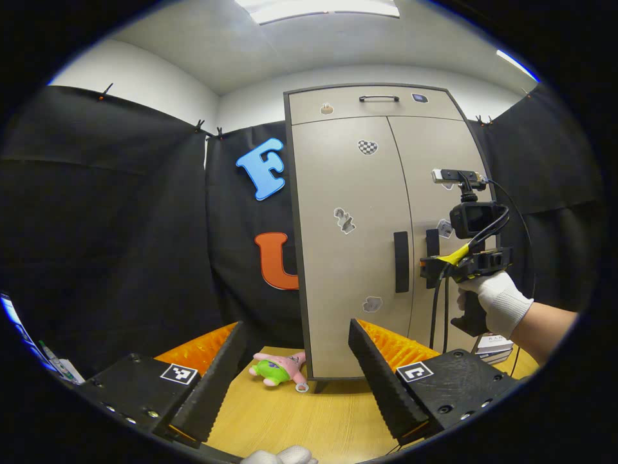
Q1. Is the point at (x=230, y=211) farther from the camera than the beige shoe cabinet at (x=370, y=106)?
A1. yes

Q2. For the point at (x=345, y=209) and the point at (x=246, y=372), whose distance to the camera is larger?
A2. point at (x=246, y=372)

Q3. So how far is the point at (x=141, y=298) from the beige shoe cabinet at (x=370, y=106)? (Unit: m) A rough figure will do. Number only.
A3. 1.05

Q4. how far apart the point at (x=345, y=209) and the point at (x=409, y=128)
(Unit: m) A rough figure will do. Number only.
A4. 0.30

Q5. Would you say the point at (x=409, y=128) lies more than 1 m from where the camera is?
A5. no

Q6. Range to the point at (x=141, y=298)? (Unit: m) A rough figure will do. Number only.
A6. 0.55

